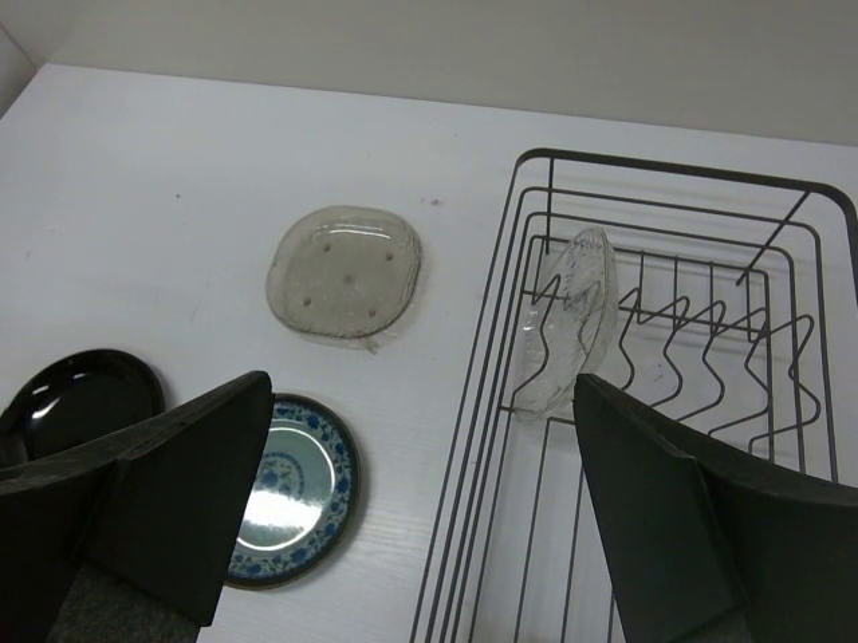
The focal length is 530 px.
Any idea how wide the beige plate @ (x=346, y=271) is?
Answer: That'd be about 146 mm.
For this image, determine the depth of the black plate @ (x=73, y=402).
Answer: Somewhere near 468 mm.
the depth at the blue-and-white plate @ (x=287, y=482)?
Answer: It's about 428 mm away.
